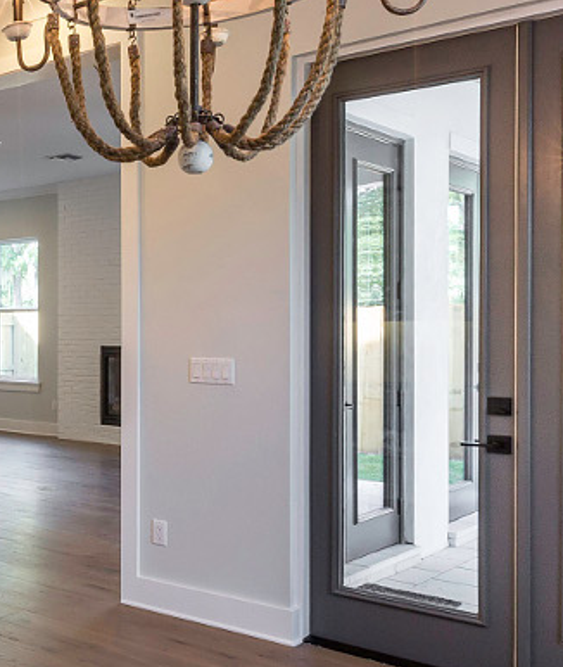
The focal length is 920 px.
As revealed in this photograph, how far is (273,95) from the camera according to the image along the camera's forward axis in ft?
4.94

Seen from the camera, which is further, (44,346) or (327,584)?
(44,346)

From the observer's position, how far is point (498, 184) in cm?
308

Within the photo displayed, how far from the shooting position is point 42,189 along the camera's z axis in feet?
34.3

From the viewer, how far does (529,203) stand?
3.01 m

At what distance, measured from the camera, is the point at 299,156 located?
11.7ft

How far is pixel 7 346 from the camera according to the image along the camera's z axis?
436 inches

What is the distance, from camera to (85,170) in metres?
9.42

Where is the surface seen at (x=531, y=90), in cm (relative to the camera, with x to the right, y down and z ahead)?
(82, -79, 301)

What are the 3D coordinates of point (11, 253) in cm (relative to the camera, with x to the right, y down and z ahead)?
(-319, -95, 1099)

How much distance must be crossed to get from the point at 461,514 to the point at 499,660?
0.49 metres

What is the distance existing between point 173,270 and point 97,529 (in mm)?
2344

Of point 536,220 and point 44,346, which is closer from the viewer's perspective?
point 536,220

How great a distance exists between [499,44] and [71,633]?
8.97 ft

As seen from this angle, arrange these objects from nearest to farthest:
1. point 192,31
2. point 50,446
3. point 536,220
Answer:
point 192,31 < point 536,220 < point 50,446

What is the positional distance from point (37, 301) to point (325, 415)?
7.74 m

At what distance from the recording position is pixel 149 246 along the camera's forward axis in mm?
3993

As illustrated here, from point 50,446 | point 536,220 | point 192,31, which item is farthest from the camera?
point 50,446

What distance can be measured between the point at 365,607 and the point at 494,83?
1.92 m

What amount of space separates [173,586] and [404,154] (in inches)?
79.1

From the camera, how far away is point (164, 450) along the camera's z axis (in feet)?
12.9

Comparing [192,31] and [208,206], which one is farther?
[208,206]

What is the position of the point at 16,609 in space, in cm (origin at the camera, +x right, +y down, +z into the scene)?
(-114, 119, 401)
